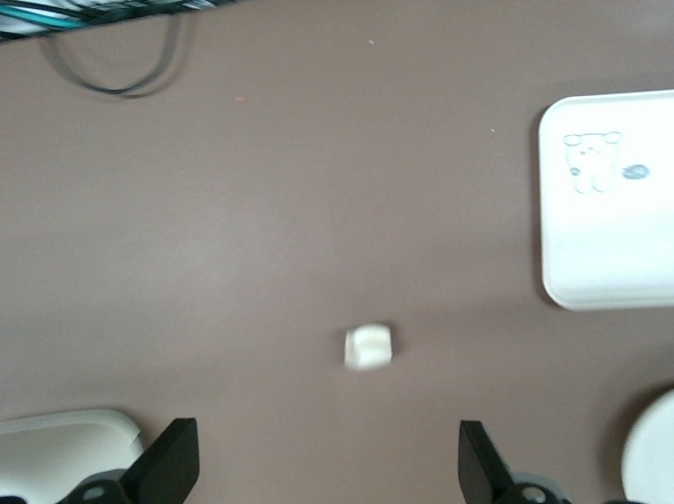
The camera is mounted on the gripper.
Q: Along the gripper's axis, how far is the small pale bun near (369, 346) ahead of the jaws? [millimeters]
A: 313 mm.
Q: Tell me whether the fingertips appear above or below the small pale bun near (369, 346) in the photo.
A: Below.
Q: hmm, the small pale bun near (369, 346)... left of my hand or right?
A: Right.
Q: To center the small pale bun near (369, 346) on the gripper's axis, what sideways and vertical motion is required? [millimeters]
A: 24 mm right, then 38 mm down.
